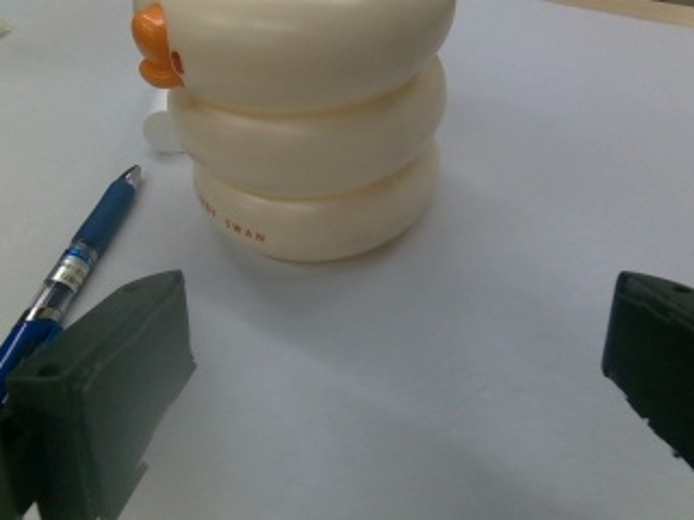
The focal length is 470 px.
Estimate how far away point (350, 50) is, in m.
0.124
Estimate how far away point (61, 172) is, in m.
0.237
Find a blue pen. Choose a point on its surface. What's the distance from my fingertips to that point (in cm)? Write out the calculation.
Where the fingertips would meet: at (390, 286), depth ≈ 11.2 cm
Blue pen: at (37, 328), depth ≈ 16.1 cm
Forward = object depth − fingertip depth = 16.1 − 11.2 = 4.9 cm
Right of the fingertips ≈ -11.7 cm
Down from the fingertips ≈ 1.7 cm
Total distance = √(forward² + right² + down²) = √(4.9² + (-11.7)² + 1.7²) = 12.8 cm
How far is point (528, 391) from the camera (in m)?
0.147
